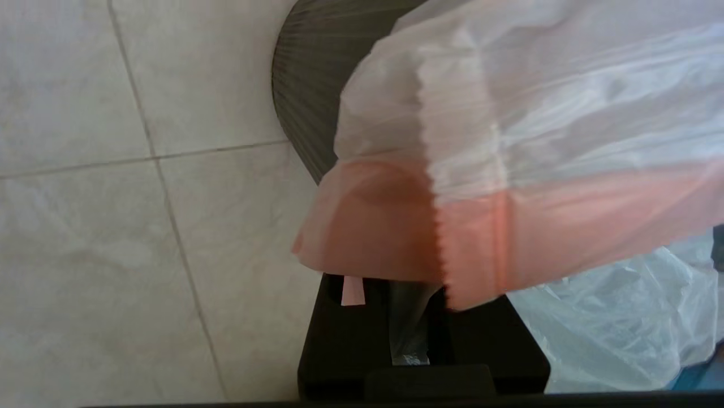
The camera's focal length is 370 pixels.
In this picture, how far from the camera is the spot at pixel (137, 18) (m)? Digits only. Answer: 0.27
depth check: the spot at pixel (26, 44) vs the spot at pixel (149, 254), which is farther Answer: spot at pixel (149, 254)
How much distance separates the camera from the spot at pixel (38, 360) (m)? Digits only. Answer: 0.36
how far away is the spot at pixel (280, 120) from the camera in this shot
Use m. Digits only. Answer: 0.34
depth from camera for the spot at pixel (132, 315)
Use m. Digits only. Answer: 0.37
Along the viewing direction, how far away is the spot at pixel (184, 178) (m)? Digits only. Answer: 0.33
How far is the spot at pixel (137, 18) from the spot at pixel (26, 44) (m)? Digits only. Answer: 0.07
